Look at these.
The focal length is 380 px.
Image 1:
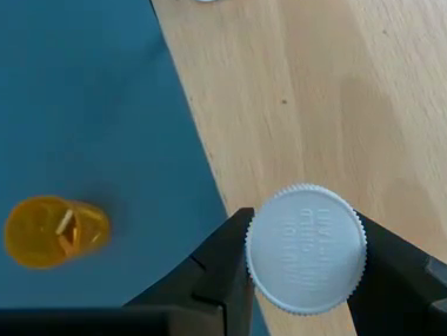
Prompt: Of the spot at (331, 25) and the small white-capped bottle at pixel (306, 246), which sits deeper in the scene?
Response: the spot at (331, 25)

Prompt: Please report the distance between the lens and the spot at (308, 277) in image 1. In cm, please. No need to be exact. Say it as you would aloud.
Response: seven centimetres

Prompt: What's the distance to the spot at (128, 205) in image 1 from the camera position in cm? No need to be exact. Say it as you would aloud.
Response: thirty centimetres

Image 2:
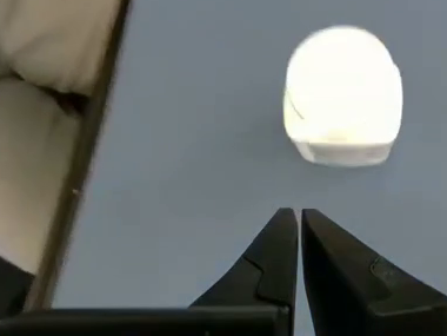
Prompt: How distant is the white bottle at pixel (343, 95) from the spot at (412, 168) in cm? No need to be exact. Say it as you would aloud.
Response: eight centimetres

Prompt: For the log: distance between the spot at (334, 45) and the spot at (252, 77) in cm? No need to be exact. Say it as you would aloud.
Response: ten centimetres

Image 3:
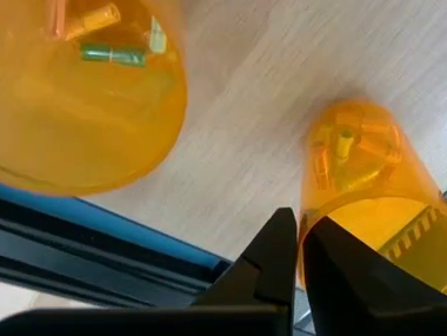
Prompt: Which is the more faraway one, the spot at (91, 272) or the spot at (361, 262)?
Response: the spot at (91, 272)

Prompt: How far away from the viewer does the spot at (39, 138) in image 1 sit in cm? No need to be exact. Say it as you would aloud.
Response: thirty-one centimetres

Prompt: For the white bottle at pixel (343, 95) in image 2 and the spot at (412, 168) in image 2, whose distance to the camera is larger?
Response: the spot at (412, 168) in image 2

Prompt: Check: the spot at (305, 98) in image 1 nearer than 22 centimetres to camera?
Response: yes

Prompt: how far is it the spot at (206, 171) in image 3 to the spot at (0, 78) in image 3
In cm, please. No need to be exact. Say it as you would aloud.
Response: seven centimetres

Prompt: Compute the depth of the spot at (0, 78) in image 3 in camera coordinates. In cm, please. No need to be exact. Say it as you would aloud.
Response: thirteen centimetres

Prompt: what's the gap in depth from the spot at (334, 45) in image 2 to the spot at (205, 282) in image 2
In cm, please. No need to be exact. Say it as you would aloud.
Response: eight centimetres

